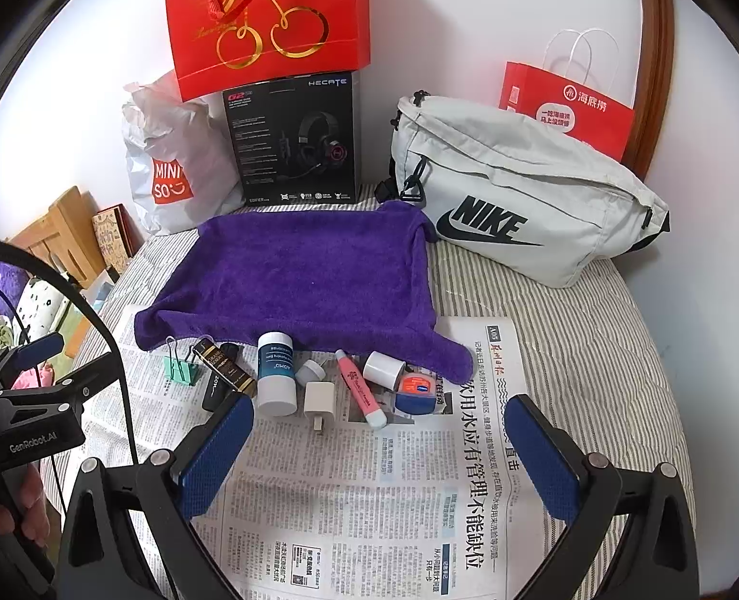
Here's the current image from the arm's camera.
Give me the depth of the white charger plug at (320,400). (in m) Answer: Its depth is about 0.235 meters.
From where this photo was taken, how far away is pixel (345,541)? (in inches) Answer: It's about 6.7 inches away.
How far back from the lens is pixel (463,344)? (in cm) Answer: Maybe 29.1 centimeters.
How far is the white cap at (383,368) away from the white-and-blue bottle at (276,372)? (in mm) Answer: Roughly 94 millimeters in a straight line.
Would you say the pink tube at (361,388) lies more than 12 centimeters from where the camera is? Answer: yes
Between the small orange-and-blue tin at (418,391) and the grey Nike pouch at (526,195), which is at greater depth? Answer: The grey Nike pouch.
